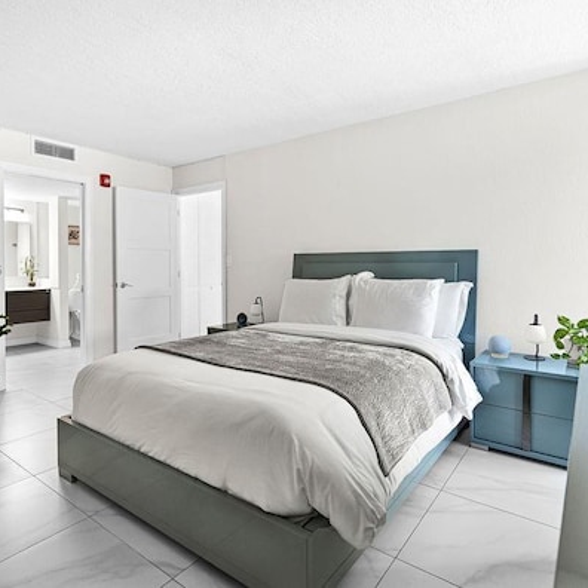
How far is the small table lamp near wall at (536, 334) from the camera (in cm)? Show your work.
Edges: (537, 313), (532, 360)
Physical size ~ 29.8 cm
Apparent size = sqrt((537 - 532)**2 + (360 - 313)**2) = 47 px
Focal length ~ 430 px
Depth = focal length * physical size / apparent size = 430 * 29.8 / 47 = 272.6 cm
